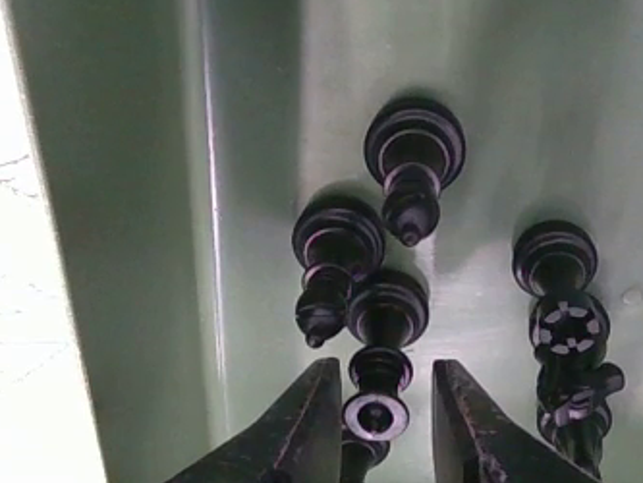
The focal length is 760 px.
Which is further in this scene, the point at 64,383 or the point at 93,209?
the point at 64,383

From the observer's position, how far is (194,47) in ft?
0.47

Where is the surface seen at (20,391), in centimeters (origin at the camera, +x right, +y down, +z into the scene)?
(-7.8, 3.9, 20.1)

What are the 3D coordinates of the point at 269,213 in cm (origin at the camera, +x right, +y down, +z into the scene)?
(-1.1, -0.6, 16.2)

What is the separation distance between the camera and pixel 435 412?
6.84 inches

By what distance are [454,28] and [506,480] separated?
0.09m

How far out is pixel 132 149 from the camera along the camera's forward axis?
0.12 m

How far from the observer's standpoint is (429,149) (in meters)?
0.14

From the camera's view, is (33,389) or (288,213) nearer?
(288,213)

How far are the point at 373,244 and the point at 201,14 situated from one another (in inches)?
2.14

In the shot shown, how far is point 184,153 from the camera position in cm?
15.2

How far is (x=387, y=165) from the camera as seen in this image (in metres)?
0.14

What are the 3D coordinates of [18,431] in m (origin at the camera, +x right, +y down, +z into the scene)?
(-0.082, 0.052, 0.209)

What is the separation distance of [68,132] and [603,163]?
0.10 m

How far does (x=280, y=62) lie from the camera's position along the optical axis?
14.5 centimetres

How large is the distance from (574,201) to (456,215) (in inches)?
0.95

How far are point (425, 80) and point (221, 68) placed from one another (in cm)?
3.9

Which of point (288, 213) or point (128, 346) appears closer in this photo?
point (128, 346)

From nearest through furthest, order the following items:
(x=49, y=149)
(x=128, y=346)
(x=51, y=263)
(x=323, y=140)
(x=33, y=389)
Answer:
(x=49, y=149) < (x=128, y=346) < (x=323, y=140) < (x=51, y=263) < (x=33, y=389)

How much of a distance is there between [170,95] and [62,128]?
0.04 meters

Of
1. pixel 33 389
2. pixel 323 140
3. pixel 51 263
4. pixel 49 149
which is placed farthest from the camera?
pixel 33 389

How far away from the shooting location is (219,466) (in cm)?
9.3

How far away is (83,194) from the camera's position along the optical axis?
0.11 m
